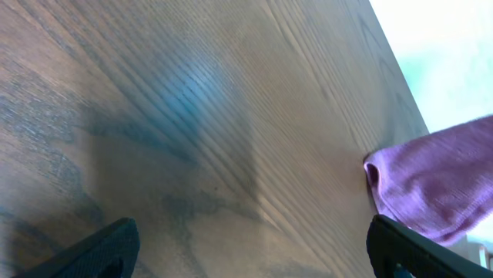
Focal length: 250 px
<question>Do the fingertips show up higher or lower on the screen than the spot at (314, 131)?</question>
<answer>lower</answer>
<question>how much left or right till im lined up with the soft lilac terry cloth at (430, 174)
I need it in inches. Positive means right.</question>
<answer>9.7</answer>
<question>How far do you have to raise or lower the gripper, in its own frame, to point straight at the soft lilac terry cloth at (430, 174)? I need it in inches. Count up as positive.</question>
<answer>-4.6</answer>
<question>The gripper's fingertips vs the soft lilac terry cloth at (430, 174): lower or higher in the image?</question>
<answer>lower</answer>
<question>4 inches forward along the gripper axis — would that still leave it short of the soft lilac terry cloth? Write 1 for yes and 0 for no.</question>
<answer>1</answer>
